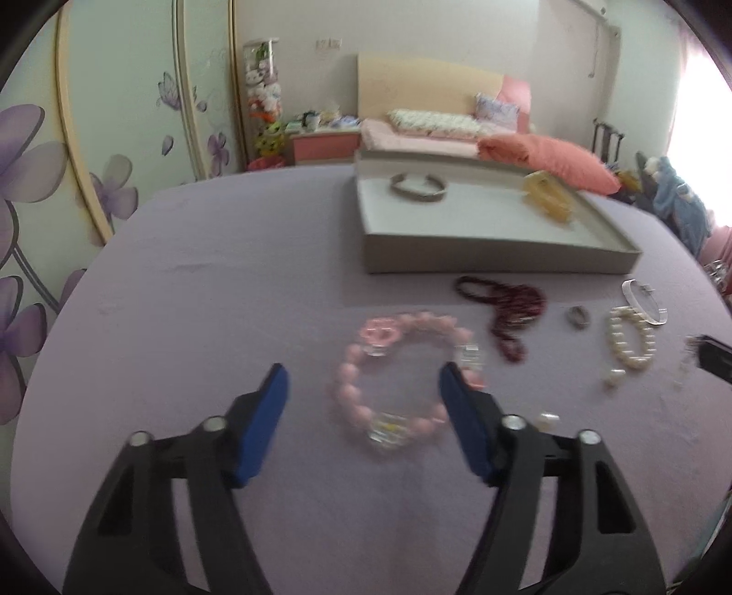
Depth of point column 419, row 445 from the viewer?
I'd say 12.5 centimetres.
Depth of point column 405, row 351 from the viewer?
I'd say 16.4 centimetres.
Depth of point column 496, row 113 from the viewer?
I'd say 166.6 centimetres.
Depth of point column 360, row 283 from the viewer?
I'd say 20.3 centimetres.
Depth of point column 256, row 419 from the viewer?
I'd say 7.9 centimetres.
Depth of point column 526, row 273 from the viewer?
I'd say 21.7 centimetres.
